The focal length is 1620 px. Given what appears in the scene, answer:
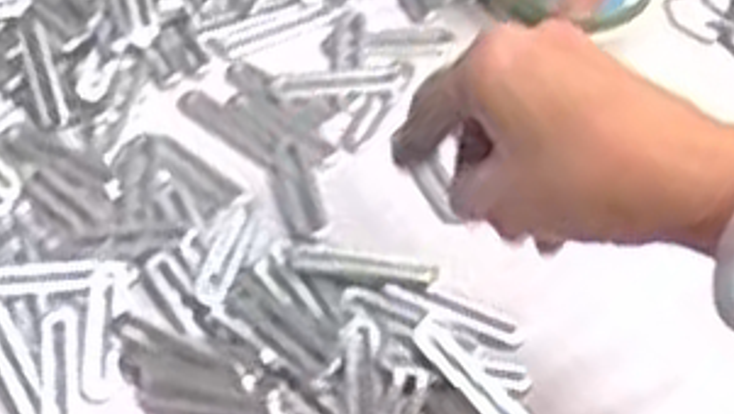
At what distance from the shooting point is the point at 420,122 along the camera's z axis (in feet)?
1.747

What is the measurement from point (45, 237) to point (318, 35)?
6.41 inches

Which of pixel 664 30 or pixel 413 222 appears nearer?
pixel 413 222

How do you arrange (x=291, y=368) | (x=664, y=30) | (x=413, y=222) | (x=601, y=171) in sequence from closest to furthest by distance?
1. (x=601, y=171)
2. (x=291, y=368)
3. (x=413, y=222)
4. (x=664, y=30)

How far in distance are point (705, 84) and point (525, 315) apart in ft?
0.561

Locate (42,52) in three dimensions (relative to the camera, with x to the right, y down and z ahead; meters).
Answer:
(-0.140, -0.067, 0.717)

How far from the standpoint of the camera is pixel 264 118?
0.705 metres

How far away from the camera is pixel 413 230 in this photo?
64.8 centimetres

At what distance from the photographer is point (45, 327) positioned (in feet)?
2.035

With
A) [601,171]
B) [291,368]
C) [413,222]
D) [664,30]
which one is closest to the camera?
[601,171]

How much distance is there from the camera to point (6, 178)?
2.225ft

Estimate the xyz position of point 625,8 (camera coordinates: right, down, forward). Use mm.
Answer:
(116, -89, 723)

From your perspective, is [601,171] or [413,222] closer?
[601,171]

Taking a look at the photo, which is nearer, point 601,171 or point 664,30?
point 601,171

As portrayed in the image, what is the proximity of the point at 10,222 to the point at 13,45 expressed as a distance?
9.4 cm

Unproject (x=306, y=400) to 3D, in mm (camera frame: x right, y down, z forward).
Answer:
(-21, 69, 586)

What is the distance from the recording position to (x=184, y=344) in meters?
0.606

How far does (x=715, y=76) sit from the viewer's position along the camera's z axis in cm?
72.4

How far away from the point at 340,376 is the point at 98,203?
0.139 m

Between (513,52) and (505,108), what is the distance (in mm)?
18

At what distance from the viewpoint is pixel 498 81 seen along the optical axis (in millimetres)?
477

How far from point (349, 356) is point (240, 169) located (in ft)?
0.392

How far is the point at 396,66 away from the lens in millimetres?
717
